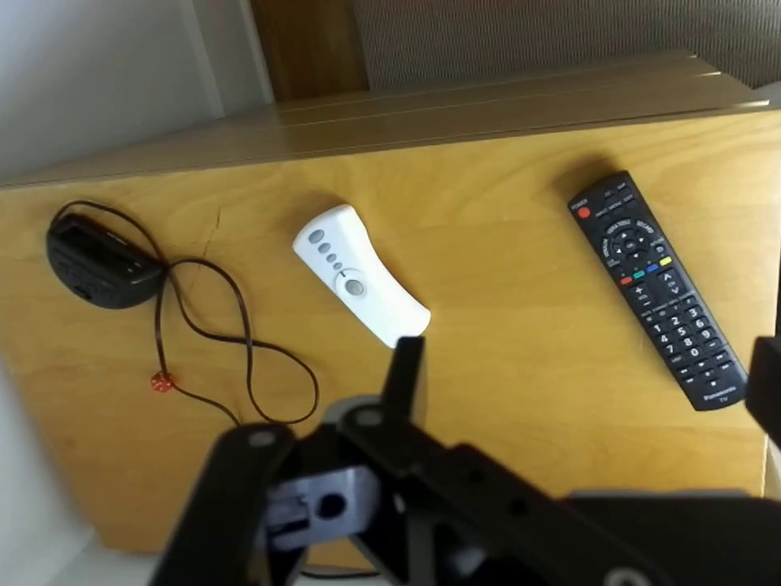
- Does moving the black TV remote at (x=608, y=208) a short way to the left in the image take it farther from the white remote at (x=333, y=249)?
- No
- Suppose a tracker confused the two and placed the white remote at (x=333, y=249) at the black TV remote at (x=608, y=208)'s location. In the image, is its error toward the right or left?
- Right
